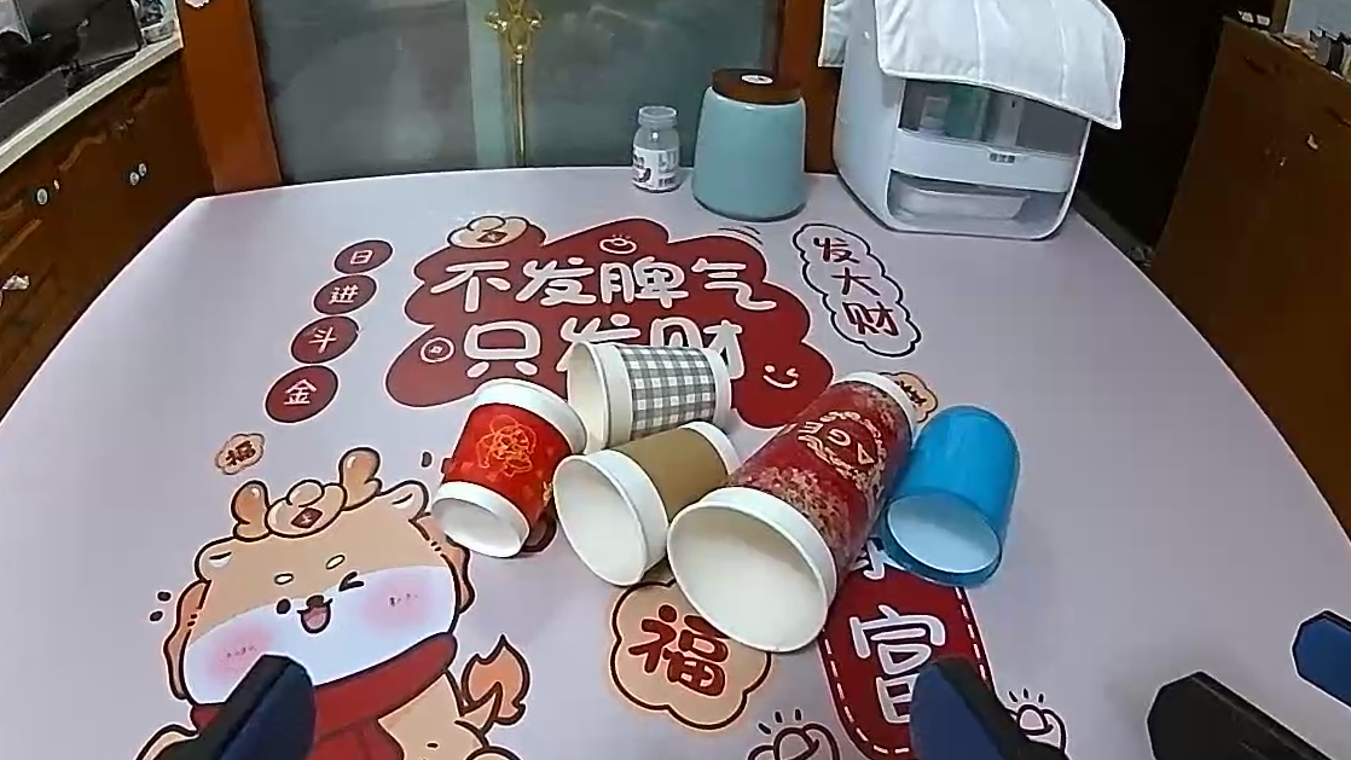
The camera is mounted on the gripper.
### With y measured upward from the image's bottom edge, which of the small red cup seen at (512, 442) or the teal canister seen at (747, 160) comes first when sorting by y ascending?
the small red cup

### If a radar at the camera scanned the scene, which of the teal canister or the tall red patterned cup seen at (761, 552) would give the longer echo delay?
the teal canister

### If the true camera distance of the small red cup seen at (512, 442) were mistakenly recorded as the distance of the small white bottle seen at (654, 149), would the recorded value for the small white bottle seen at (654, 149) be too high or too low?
too low

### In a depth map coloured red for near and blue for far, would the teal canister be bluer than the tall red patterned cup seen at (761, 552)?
yes

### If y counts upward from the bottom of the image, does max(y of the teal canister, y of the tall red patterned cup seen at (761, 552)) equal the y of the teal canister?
yes

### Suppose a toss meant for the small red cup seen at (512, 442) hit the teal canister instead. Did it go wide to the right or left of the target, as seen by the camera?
right

